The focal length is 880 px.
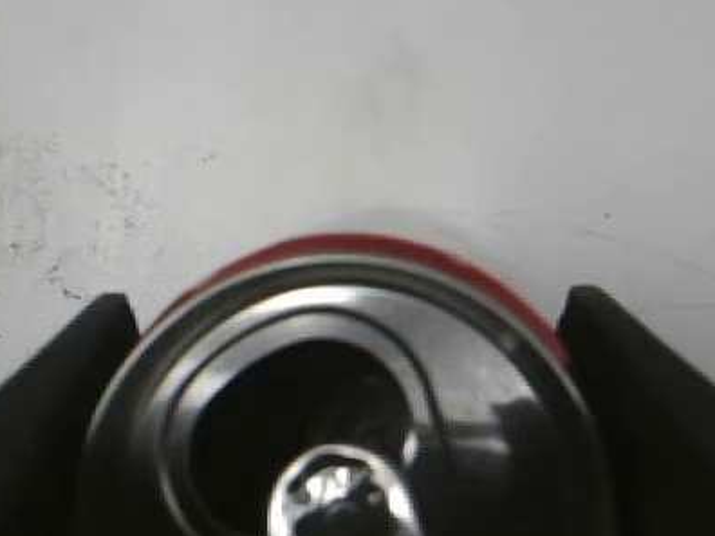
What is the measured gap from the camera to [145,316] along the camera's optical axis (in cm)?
24.6

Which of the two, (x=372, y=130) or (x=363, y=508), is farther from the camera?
(x=372, y=130)

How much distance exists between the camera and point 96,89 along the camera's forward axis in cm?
25.0

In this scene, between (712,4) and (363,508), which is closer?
(363,508)

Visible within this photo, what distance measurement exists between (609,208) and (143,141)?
0.432 feet

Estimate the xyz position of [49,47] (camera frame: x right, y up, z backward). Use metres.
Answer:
(-0.089, 0.063, -0.252)

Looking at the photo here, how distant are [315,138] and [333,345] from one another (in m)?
0.17

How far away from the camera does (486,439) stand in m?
0.09

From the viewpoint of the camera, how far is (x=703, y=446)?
8.3 cm

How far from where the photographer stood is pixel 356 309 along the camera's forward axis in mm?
88

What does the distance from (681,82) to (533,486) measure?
0.19 metres

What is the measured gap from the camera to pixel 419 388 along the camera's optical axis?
8.6cm

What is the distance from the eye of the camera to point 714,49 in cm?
24.7

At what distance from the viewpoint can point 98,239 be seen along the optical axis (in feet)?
0.81

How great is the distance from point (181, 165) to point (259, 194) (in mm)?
24

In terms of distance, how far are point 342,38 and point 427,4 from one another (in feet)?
0.09

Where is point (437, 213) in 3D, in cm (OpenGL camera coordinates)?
(2.2, 1.5, -24.6)

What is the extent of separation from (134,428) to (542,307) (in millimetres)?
170

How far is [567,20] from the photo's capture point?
0.25 m

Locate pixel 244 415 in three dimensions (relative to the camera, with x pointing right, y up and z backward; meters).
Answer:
(-0.011, -0.014, -0.088)

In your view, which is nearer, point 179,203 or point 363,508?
point 363,508
